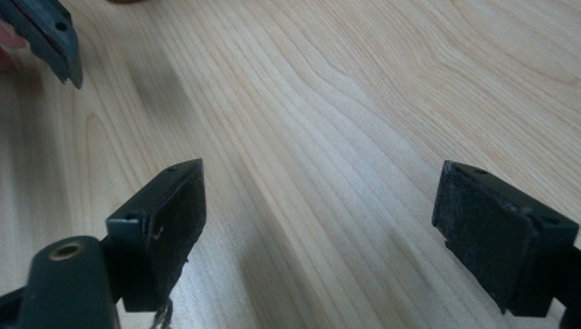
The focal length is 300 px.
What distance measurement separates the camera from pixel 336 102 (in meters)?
0.154

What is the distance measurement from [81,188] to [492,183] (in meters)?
0.162

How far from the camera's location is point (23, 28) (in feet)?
0.351

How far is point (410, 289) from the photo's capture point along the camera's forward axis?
0.111 m

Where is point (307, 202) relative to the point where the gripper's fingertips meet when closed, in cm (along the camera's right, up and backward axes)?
(-0.1, -1.0, -1.7)

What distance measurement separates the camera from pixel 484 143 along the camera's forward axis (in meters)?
0.138

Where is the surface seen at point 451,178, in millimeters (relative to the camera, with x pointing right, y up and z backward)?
(47, -4, -85)

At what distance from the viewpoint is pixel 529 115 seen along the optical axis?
14.3 cm

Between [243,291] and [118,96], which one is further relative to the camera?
[118,96]

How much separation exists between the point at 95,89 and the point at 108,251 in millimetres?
140

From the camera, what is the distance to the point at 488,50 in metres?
0.164

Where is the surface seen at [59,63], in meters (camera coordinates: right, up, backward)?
(-0.086, 0.037, -0.110)

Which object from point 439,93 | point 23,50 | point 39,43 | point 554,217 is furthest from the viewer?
point 23,50

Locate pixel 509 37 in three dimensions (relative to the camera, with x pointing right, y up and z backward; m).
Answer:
(0.124, 0.072, -0.168)

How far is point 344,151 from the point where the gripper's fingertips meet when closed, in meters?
0.035

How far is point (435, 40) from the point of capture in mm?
170

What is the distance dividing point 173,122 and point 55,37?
0.060 m

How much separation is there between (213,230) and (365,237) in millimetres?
63

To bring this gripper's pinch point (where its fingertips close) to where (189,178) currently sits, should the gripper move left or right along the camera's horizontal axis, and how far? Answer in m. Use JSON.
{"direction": "left", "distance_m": 0.037}

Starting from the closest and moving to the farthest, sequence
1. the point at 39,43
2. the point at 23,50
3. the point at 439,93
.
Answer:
the point at 39,43
the point at 439,93
the point at 23,50

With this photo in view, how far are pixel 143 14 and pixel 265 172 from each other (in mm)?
147

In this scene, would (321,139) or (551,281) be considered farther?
(321,139)

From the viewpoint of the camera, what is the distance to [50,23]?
0.327 ft

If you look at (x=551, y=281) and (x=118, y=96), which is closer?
(x=551, y=281)

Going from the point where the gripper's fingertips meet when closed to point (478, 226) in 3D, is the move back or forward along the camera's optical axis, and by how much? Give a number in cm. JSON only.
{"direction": "back", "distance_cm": 3.7}

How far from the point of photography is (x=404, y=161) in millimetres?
136

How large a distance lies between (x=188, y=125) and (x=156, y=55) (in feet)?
0.193
